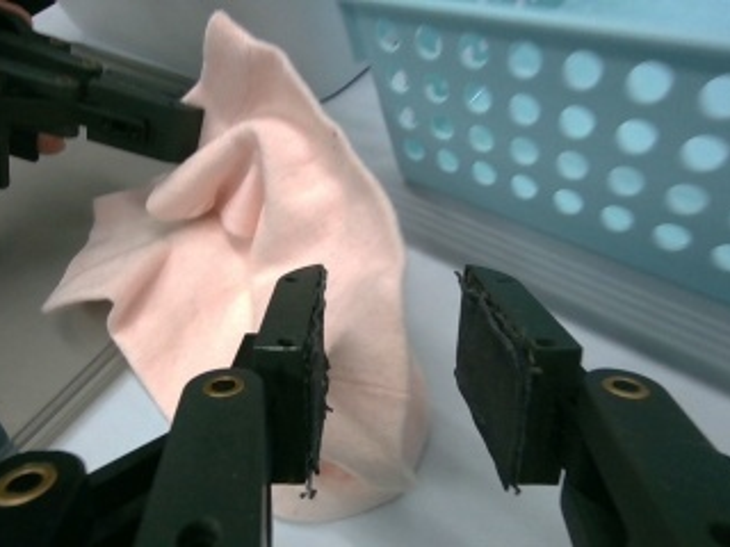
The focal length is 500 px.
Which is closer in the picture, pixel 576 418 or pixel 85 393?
pixel 576 418

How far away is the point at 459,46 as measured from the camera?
0.137 meters

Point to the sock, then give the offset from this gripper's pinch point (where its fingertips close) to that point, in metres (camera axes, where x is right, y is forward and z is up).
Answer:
(258, 229), offset (-0.041, 0.054, 0.022)

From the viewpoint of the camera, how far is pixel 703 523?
4.8cm

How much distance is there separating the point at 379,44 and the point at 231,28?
5.0 cm

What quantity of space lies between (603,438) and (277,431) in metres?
0.045

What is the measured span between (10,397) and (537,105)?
21.1cm

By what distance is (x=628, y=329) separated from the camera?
5.91 inches

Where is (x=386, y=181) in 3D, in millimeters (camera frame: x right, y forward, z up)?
(9, 213, 40)

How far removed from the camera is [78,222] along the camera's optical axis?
0.243m

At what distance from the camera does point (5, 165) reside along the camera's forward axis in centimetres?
17.6

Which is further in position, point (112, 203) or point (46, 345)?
point (112, 203)

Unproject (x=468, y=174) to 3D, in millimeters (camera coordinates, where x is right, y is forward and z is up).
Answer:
(37, 177, 35)

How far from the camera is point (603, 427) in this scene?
6.3 cm

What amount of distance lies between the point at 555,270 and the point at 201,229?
134 mm

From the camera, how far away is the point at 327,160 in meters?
0.157

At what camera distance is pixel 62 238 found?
239 mm

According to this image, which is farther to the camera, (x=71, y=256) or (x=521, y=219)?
(x=71, y=256)
